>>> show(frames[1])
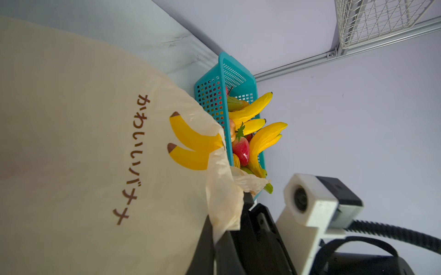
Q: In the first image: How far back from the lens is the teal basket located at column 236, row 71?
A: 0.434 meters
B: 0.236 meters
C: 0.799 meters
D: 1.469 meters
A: A
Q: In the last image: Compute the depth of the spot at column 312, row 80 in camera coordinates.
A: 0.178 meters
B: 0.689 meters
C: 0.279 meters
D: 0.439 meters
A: B
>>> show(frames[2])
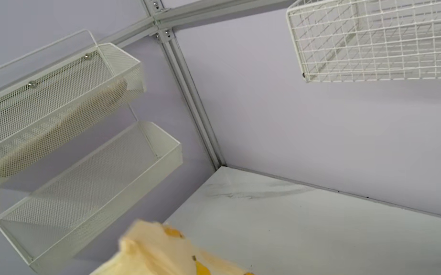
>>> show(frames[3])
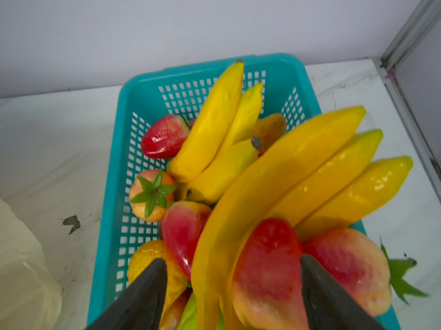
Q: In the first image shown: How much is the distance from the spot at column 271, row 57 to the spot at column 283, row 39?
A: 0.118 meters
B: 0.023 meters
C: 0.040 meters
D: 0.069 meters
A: A
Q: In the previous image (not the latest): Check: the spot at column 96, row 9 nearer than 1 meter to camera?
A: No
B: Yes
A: B
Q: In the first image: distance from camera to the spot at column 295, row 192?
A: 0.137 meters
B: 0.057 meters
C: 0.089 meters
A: A
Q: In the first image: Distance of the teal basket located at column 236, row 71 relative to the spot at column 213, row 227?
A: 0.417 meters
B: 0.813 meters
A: A
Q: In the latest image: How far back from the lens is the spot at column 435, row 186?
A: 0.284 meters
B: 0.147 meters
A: A
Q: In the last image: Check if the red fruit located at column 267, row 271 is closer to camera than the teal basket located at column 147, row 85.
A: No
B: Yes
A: B
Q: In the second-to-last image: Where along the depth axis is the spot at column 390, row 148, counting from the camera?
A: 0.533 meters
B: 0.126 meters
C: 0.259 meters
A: A
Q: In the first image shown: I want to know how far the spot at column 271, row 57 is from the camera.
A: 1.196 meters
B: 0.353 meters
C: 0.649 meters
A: C
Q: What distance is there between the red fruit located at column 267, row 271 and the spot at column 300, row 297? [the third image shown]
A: 0.023 meters
